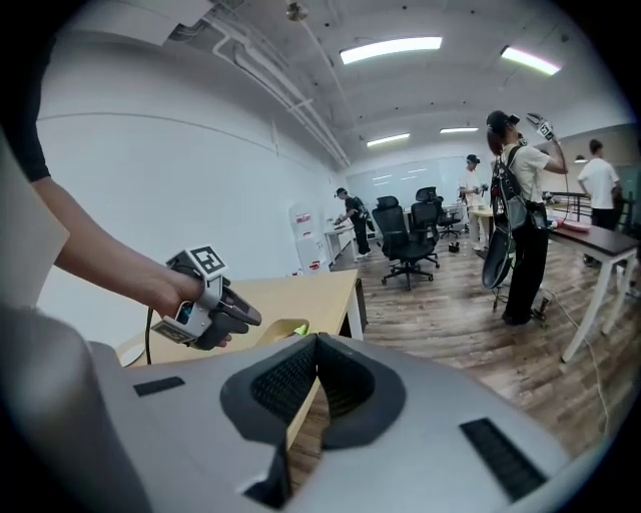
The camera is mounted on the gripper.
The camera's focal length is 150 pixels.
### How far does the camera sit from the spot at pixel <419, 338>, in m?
Approx. 0.956 m.

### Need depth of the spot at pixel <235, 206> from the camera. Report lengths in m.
Approx. 1.177 m.

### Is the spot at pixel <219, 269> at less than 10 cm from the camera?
Nope.

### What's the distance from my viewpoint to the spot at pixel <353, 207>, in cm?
Approx. 284.1 cm.

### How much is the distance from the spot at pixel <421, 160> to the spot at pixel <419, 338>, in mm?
Approx. 5154 mm.

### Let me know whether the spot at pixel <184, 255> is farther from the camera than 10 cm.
Yep.

